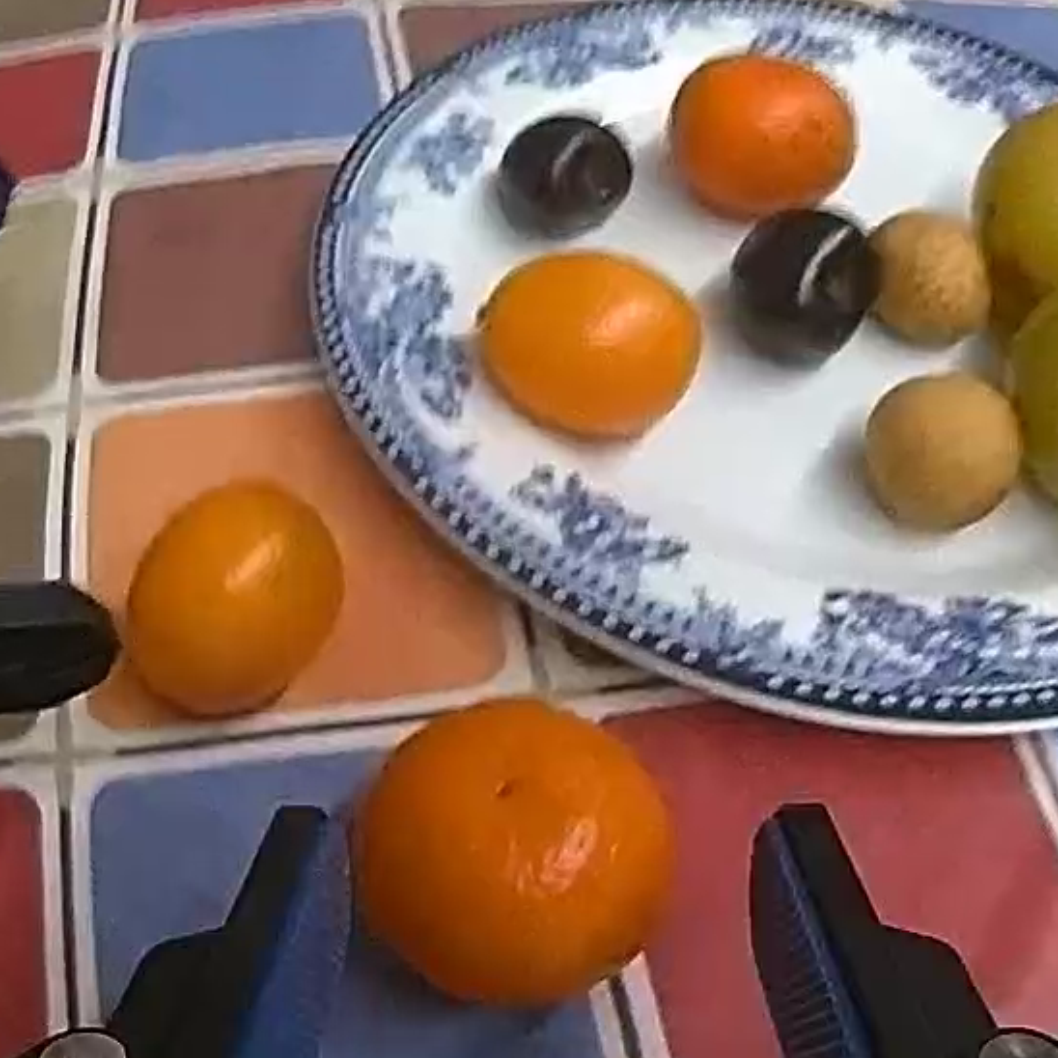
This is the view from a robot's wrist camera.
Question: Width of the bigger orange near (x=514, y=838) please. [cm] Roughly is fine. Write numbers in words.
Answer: Four centimetres.

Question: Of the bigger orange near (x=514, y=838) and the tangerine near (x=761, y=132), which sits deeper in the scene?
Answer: The tangerine.

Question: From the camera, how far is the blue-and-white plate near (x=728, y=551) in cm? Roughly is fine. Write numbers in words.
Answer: Nineteen centimetres.

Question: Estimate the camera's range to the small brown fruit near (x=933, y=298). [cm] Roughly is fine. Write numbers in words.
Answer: Twenty-two centimetres.

